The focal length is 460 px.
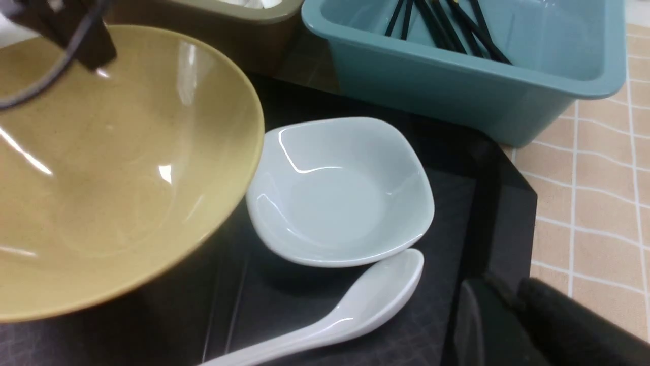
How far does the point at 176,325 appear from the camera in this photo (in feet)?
0.947

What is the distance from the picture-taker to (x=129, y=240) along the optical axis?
0.304 metres

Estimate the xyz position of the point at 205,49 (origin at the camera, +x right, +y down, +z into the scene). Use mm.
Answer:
(-83, -92, 299)

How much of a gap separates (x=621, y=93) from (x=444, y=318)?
0.305 m

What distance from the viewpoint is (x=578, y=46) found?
37.7 centimetres

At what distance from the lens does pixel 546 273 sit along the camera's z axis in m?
0.324

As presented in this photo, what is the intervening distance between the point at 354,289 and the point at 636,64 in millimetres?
395

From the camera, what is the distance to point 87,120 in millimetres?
318

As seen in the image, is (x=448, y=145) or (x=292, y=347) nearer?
(x=292, y=347)

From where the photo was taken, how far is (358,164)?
35.5 cm

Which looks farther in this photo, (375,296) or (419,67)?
(419,67)

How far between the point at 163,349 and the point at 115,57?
0.625 feet

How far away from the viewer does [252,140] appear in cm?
26.8

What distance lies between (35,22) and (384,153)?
23.3 centimetres

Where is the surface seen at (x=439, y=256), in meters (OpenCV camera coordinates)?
(0.074, 0.046, 0.325)

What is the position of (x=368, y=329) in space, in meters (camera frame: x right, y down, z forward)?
(0.020, 0.081, 0.272)

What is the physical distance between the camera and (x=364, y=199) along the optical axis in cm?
34.3

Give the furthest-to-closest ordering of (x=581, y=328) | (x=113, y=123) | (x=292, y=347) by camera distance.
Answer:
(x=113, y=123) → (x=292, y=347) → (x=581, y=328)

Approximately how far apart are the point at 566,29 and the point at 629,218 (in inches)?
7.27

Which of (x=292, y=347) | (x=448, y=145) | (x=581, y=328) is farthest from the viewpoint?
(x=448, y=145)

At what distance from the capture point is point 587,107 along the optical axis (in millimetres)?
428

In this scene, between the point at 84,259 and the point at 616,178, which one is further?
the point at 616,178

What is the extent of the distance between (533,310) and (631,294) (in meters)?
0.269
